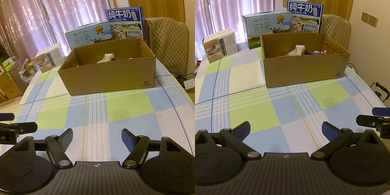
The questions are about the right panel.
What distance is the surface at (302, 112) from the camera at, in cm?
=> 35.1 centimetres
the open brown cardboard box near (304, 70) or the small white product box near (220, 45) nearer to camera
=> The open brown cardboard box
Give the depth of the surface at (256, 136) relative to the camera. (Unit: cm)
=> 28.6 centimetres
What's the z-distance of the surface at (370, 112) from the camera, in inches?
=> 14.3 inches
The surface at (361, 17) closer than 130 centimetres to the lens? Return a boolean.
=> True
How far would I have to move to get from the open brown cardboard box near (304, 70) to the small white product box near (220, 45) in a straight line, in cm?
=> 46.1 centimetres
